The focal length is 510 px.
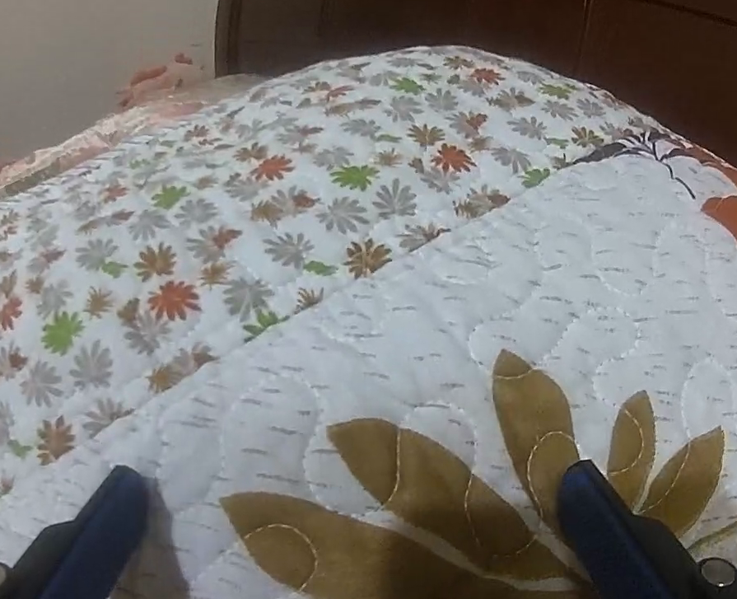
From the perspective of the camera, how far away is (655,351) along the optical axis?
11.6cm

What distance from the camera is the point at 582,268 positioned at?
0.135 meters

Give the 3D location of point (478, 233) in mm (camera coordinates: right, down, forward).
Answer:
(33, -20, 149)

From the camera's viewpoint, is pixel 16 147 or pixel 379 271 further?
pixel 16 147

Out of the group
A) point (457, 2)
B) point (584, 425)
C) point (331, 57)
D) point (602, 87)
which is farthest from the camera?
point (331, 57)

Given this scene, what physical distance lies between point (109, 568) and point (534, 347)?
0.106 m

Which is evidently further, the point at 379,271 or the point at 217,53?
the point at 217,53

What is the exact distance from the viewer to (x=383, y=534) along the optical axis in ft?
0.299

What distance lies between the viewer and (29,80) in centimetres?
126.7

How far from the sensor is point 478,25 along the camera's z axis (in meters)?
0.634

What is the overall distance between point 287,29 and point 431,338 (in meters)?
1.042

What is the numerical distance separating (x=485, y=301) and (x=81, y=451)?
4.31 inches

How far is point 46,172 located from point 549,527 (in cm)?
99.5

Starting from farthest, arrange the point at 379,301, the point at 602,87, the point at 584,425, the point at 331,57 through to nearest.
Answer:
the point at 331,57, the point at 602,87, the point at 379,301, the point at 584,425

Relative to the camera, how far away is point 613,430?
105 millimetres

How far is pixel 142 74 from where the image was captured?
139.5 cm

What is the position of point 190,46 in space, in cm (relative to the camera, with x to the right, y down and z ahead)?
(-64.7, -94.3, 161.9)

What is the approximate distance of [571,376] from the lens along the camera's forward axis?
0.113 meters

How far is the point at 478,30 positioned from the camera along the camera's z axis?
635 mm

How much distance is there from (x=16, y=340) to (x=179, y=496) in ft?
0.265

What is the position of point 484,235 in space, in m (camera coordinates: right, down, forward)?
(0.035, -0.019, 0.148)

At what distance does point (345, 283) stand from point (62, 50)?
1.743 meters

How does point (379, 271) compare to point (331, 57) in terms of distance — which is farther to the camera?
point (331, 57)
